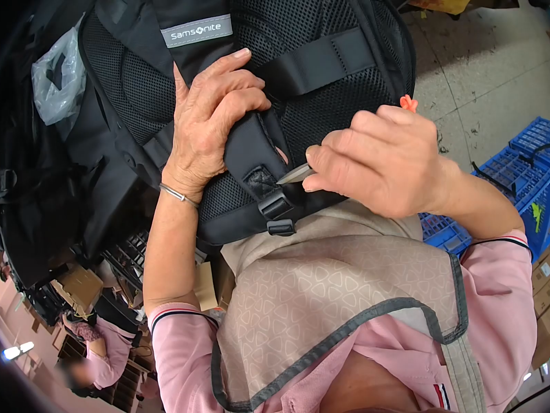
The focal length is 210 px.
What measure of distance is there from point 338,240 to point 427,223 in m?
0.961

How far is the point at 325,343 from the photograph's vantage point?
150 mm

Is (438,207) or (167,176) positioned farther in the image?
(167,176)

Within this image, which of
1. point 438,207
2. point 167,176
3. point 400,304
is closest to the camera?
point 400,304

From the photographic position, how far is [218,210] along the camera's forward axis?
0.849ft

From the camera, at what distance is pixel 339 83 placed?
0.488 ft

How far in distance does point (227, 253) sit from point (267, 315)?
241 millimetres

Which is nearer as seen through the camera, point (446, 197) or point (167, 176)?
point (446, 197)

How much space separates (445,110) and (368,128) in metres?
1.144

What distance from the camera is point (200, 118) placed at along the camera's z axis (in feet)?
0.519

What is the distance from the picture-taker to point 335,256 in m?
0.228

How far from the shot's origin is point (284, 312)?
174mm

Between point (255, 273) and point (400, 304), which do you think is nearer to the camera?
point (400, 304)

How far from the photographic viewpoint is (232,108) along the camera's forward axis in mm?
145

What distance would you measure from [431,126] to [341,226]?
196mm

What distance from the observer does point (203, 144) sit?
0.165 m

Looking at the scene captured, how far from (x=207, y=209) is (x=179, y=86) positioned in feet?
0.501

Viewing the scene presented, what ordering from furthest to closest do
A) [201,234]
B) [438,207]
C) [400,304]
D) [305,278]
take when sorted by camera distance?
[201,234] → [305,278] → [438,207] → [400,304]

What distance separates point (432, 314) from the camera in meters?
0.117

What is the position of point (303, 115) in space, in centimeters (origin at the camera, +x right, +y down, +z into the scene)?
(2.6, -8.8, 18.9)

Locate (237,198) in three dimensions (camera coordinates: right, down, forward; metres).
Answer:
(-0.045, -0.009, 0.250)

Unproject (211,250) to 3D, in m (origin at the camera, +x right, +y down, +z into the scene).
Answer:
(-0.099, 0.067, 0.312)

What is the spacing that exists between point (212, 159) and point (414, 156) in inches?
6.25
